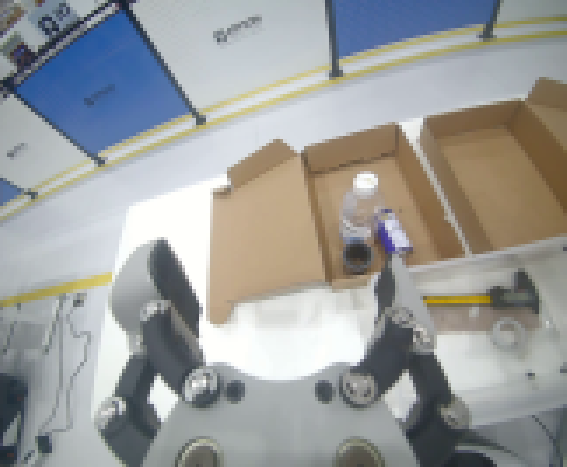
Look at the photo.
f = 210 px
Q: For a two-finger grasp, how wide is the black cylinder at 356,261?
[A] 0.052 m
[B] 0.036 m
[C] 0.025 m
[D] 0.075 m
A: A
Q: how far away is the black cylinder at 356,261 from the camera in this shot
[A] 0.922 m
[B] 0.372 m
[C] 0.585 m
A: B
